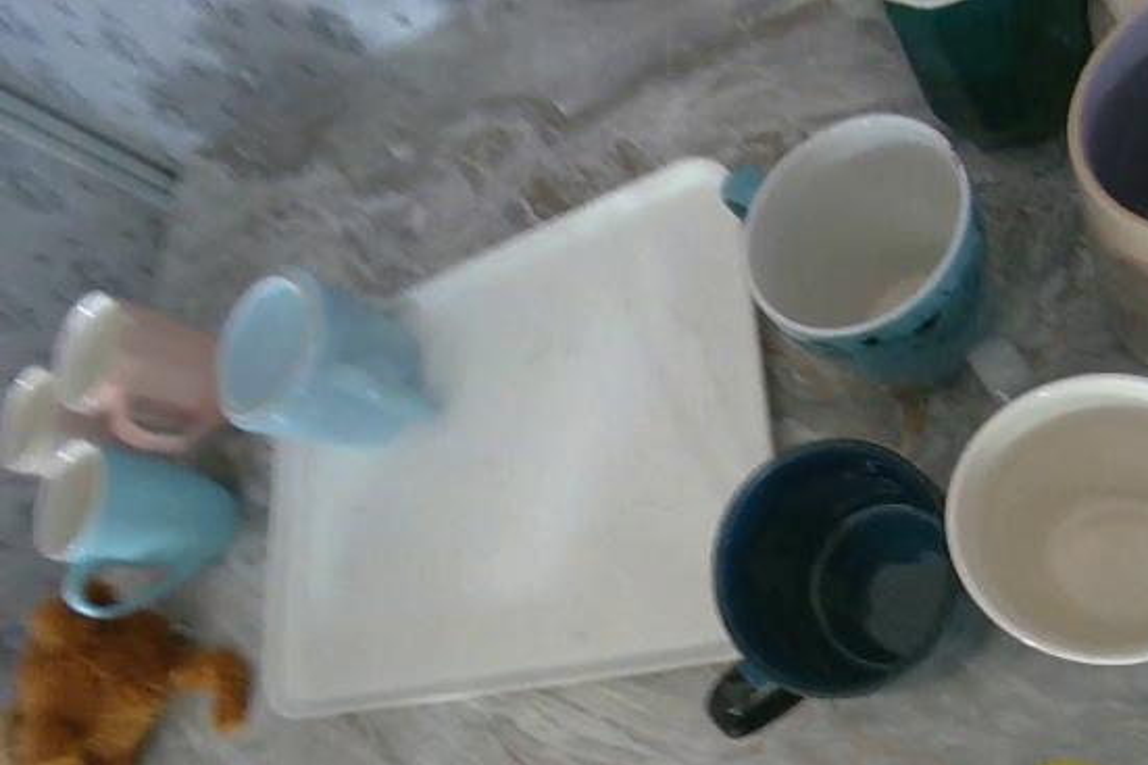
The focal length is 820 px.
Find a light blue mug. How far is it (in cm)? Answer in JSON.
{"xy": [117, 507], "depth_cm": 53.8}
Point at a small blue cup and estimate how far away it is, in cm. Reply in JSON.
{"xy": [317, 363], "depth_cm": 46.4}
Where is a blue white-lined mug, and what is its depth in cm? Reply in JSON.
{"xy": [863, 226], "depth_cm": 32.7}
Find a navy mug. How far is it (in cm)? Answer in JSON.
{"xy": [836, 582], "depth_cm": 35.8}
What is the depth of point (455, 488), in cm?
49.9
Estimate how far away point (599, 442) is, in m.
0.448
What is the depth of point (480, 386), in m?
0.506
